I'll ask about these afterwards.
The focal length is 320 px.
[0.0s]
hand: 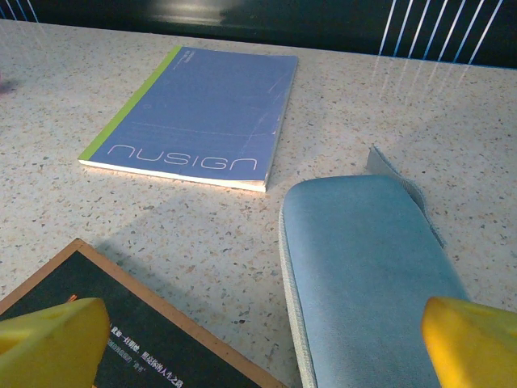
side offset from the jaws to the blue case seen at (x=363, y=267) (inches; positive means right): 1.9
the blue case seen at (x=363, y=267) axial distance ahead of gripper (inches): 2.0
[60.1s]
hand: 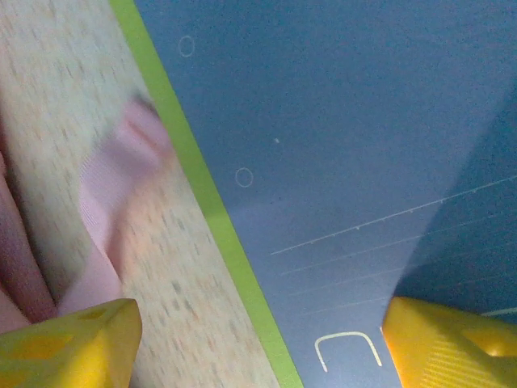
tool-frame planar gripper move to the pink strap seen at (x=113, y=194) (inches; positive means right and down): -2.6, -0.4
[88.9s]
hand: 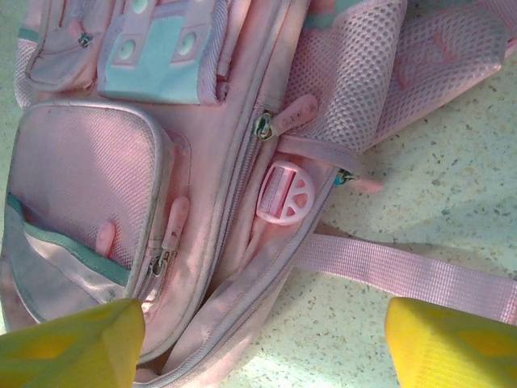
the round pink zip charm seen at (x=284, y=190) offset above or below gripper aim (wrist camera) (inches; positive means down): -0.1
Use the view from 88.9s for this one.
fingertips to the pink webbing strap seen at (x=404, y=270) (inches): 4.9
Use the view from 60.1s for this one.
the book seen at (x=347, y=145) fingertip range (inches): 2.1
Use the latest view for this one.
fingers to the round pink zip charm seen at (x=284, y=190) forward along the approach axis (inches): 3.2
